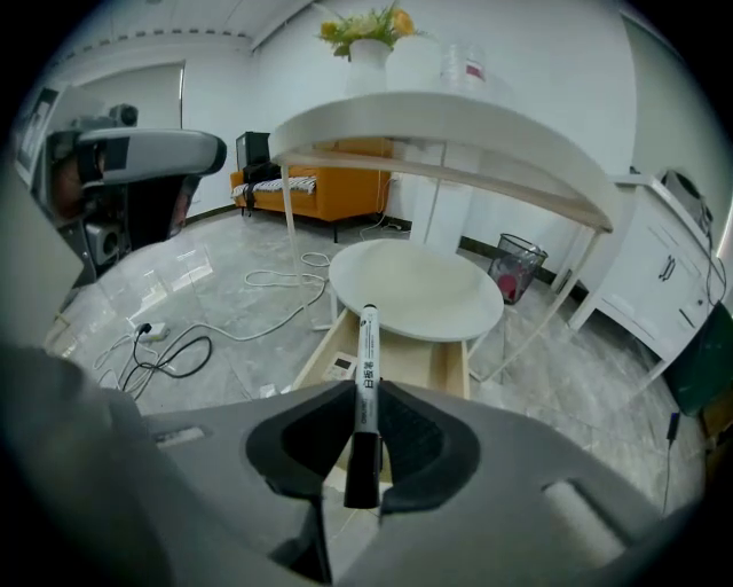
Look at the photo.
Is it the open drawer @ (455, 370) or the marker @ (367, 357) that's farther from the camera?
The open drawer.
What's the camera's distance to point (440, 265)?
473 millimeters.
If I'm looking through this camera, how far away is point (501, 353)?
464 millimeters.
Which one is more distant from the lens: point (426, 349) or point (333, 241)?
Point (333, 241).
Depth of point (237, 190) from the viewer?
1448 millimeters.
